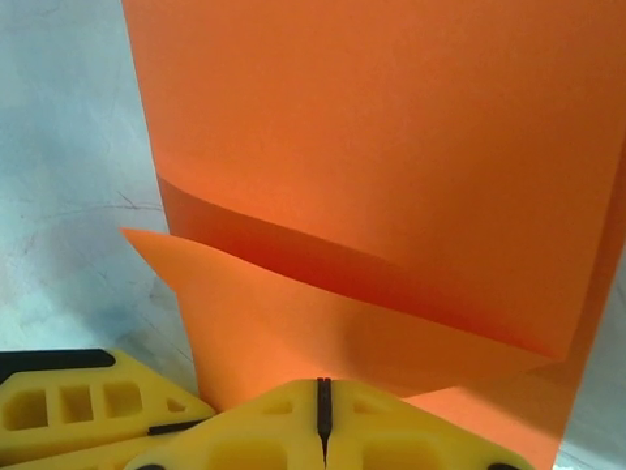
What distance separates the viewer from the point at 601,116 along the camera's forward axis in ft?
0.21

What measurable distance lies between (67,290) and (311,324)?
0.12 metres

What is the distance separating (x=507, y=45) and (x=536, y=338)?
4.6 cm

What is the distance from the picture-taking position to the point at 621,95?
62 millimetres

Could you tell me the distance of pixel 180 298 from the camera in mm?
140

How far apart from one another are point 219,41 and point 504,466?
0.278 ft

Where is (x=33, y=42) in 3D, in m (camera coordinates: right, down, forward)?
(-0.077, -0.053, 0.138)

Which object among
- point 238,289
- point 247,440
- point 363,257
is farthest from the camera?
point 238,289

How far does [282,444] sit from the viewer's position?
7.1cm

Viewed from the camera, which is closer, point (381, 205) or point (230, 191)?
point (381, 205)

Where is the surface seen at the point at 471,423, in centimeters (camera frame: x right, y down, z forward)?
(3.0, 3.6, 9.8)

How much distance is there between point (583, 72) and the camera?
0.06 m

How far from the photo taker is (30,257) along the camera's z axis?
0.20 meters

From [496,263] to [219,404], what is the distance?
10.0 cm

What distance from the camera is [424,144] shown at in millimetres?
80

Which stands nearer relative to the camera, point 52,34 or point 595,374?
point 595,374

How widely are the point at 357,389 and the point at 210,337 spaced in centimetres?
6.4

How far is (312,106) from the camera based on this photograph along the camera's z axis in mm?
91

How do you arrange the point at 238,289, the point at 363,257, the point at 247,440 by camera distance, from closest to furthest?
the point at 247,440 < the point at 363,257 < the point at 238,289

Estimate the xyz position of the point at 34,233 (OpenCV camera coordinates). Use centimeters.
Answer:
(-10.2, -0.1, 18.8)

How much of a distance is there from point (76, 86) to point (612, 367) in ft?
0.44

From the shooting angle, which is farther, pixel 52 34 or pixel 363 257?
pixel 52 34

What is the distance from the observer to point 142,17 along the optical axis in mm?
108
